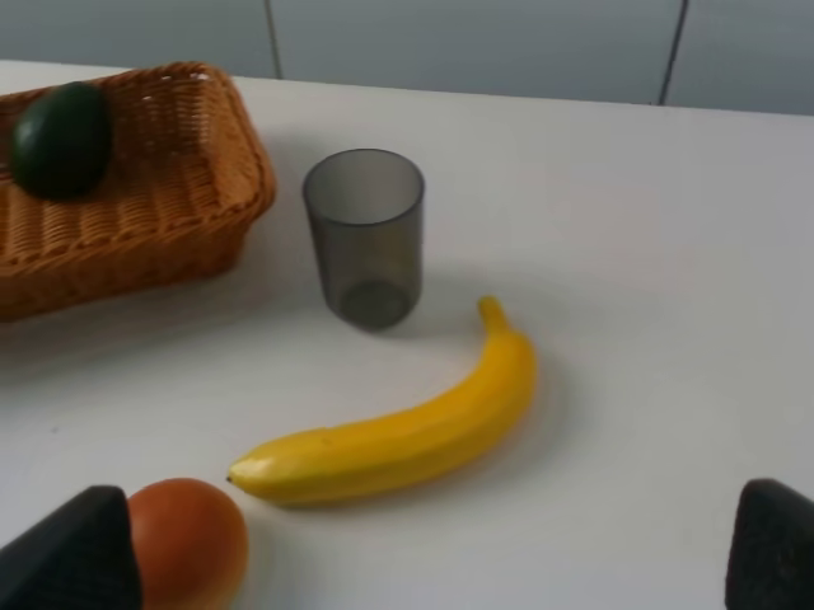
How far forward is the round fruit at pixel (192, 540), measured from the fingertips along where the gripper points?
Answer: 18.2 centimeters
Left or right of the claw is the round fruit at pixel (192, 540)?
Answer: Left
